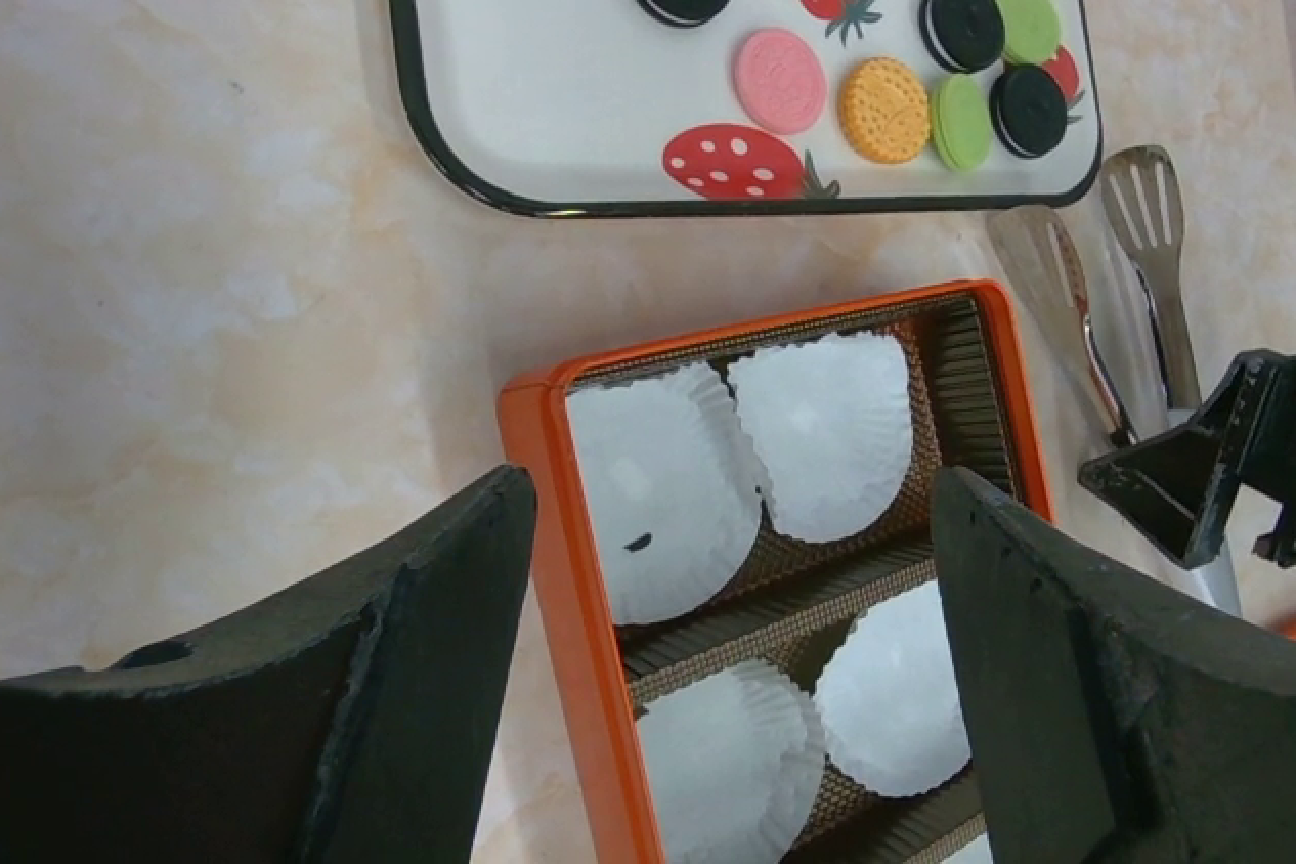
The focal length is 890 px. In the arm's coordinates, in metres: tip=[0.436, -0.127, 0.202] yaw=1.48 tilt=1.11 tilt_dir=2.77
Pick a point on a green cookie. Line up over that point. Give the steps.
Green cookie: at (959, 101)
Spot straight below the gripper: (472, 501)
Offset right in the picture ~ 0.213 m
Offset up in the picture ~ 0.190 m
Picture right, in the arm's axes = (cos(yaw), sin(yaw)) = (cos(1.48), sin(1.48)) = (0.091, 0.996)
Picture up, in the arm's axes = (-sin(yaw), cos(yaw)) = (-0.996, 0.091)
Move = offset right * picture right + offset up * picture up = 0.213 * (0.091, 0.996) + 0.190 * (-0.996, 0.091) = (-0.170, 0.229) m
Goal = tip + move = (0.436, -0.127) + (-0.170, 0.229) = (0.266, 0.102) m
Length of the move = sqrt((-0.170)**2 + 0.229**2) = 0.285 m
Lined up before moving (within 0.02 m)? 0.285 >= 0.02, so no
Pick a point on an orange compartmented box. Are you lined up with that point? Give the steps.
Orange compartmented box: at (783, 609)
Spot straight below the gripper: (472, 501)
Offset right in the picture ~ 0.107 m
Offset up in the picture ~ -0.037 m
Picture right, in the arm's axes = (cos(yaw), sin(yaw)) = (cos(1.48), sin(1.48)) = (0.091, 0.996)
Picture up, in the arm's axes = (-sin(yaw), cos(yaw)) = (-0.996, 0.091)
Move = offset right * picture right + offset up * picture up = 0.107 * (0.091, 0.996) + (-0.037) * (-0.996, 0.091) = (0.047, 0.103) m
Goal = tip + move = (0.436, -0.127) + (0.047, 0.103) = (0.483, -0.024) m
Length of the move = sqrt(0.047**2 + 0.103**2) = 0.113 m
Lined up (within 0.02 m)? 0.113 >= 0.02, so no
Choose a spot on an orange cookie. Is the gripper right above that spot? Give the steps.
Orange cookie: at (885, 105)
Spot straight below the gripper: (472, 501)
Offset right in the picture ~ 0.168 m
Offset up in the picture ~ 0.177 m
Picture right, in the arm's axes = (cos(yaw), sin(yaw)) = (cos(1.48), sin(1.48)) = (0.091, 0.996)
Picture up, in the arm's axes = (-sin(yaw), cos(yaw)) = (-0.996, 0.091)
Move = offset right * picture right + offset up * picture up = 0.168 * (0.091, 0.996) + 0.177 * (-0.996, 0.091) = (-0.161, 0.183) m
Goal = tip + move = (0.436, -0.127) + (-0.161, 0.183) = (0.275, 0.056) m
Length of the move = sqrt((-0.161)**2 + 0.183**2) = 0.244 m
Lined up (within 0.02 m)? 0.244 >= 0.02, so no
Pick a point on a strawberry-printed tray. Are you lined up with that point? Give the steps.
Strawberry-printed tray: at (572, 105)
Spot straight below the gripper: (472, 501)
Offset right in the picture ~ 0.027 m
Offset up in the picture ~ 0.147 m
Picture right, in the arm's axes = (cos(yaw), sin(yaw)) = (cos(1.48), sin(1.48)) = (0.091, 0.996)
Picture up, in the arm's axes = (-sin(yaw), cos(yaw)) = (-0.996, 0.091)
Move = offset right * picture right + offset up * picture up = 0.027 * (0.091, 0.996) + 0.147 * (-0.996, 0.091) = (-0.144, 0.040) m
Goal = tip + move = (0.436, -0.127) + (-0.144, 0.040) = (0.292, -0.087) m
Length of the move = sqrt((-0.144)**2 + 0.040**2) = 0.149 m
Lined up (within 0.02 m)? 0.149 >= 0.02, so no
